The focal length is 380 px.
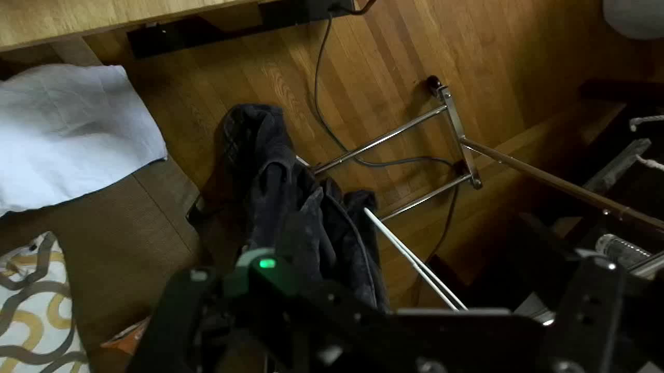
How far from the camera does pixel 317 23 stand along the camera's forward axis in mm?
1169

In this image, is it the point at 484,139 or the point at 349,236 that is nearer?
the point at 349,236

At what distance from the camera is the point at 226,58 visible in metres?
1.162

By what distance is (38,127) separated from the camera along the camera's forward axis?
0.665 meters

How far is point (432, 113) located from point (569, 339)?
3.964ft

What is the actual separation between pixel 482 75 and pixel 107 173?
1164 millimetres

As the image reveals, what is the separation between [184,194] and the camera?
3.618 feet

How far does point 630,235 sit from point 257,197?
1.019m

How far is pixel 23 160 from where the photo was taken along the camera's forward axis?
0.652m

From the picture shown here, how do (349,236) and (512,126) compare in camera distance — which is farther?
(512,126)

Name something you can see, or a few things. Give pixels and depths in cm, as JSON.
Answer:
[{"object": "white cloth", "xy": [73, 135], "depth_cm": 71.9}]

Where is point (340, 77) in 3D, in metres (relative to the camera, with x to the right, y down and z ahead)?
(0.014, -0.359, 1.231)

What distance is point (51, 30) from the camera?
1.578ft

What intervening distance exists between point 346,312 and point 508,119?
1460 mm

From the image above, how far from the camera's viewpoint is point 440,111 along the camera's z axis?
4.031 ft

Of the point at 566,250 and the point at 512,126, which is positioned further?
the point at 512,126

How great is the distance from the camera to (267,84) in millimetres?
1203

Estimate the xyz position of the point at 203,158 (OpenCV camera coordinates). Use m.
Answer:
(-0.433, -0.098, 1.244)
